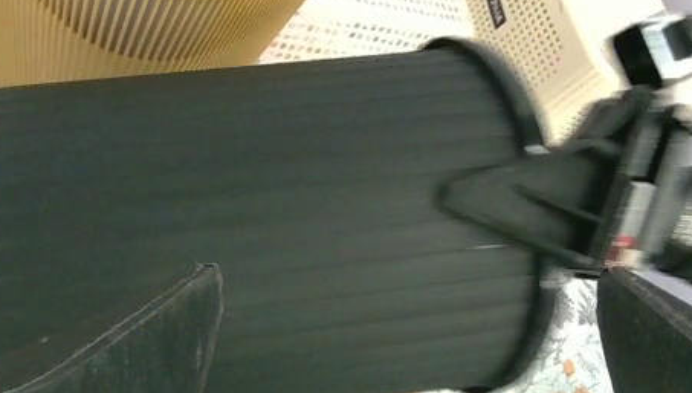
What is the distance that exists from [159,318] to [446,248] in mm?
220

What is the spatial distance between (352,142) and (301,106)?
3.4cm

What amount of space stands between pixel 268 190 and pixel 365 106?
6.8cm

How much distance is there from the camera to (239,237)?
0.314 m

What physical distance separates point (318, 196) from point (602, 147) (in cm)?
14.4

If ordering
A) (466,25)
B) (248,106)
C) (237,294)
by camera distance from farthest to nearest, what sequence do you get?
(466,25), (248,106), (237,294)

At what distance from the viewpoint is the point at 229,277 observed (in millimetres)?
311

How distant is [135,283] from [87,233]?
31 mm

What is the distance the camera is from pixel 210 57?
475 mm

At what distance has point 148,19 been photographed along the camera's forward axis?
15.79 inches

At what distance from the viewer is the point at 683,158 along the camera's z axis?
1.022 ft

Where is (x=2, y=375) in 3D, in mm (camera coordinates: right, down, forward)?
(-45, 23, 91)

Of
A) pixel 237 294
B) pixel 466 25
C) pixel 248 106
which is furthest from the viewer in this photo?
pixel 466 25

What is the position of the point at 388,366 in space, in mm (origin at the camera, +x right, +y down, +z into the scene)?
(22, 85, 329)

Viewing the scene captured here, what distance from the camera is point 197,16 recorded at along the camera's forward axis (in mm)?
405

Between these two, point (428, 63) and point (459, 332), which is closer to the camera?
point (459, 332)

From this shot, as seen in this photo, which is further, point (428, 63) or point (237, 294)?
point (428, 63)

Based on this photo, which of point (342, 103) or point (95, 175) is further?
point (342, 103)

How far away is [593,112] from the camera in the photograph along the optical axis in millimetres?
359

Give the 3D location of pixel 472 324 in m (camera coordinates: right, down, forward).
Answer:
(0.065, 0.065, 0.329)

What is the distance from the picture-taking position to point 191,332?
0.446 ft

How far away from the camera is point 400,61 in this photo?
1.191 ft

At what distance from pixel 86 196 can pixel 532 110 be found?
0.727 ft
